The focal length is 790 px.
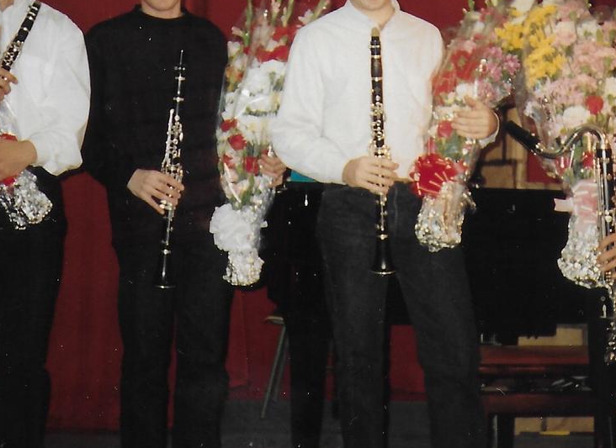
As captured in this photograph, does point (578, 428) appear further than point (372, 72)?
Yes

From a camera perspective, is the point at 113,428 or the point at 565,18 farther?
the point at 113,428

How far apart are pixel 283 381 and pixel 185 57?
2974mm

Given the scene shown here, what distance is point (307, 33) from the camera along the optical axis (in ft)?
8.12

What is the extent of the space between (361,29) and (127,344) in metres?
1.27

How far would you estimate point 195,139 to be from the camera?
8.74ft

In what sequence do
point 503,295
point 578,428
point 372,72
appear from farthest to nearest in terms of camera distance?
point 578,428 > point 503,295 > point 372,72

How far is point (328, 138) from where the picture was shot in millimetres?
2465

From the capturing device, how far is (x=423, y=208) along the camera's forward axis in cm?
236

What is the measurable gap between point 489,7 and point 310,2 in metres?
2.98

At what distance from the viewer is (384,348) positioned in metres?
2.62

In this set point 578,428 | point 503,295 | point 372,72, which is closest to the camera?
point 372,72

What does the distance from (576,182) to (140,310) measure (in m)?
1.44

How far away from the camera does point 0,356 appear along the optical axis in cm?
242

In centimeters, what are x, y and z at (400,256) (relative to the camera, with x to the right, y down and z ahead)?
(28, 10, 242)

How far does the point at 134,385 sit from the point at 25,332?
393mm

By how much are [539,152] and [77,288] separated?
2721 millimetres

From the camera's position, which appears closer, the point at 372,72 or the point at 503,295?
the point at 372,72

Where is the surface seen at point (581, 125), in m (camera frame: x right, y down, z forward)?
(0.79, -0.28, 2.24)

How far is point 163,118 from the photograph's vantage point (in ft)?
8.63

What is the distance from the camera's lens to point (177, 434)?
2.71m

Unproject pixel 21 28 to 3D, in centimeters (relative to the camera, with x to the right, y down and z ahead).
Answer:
(-89, -61, 243)

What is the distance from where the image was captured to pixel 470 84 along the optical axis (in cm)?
235
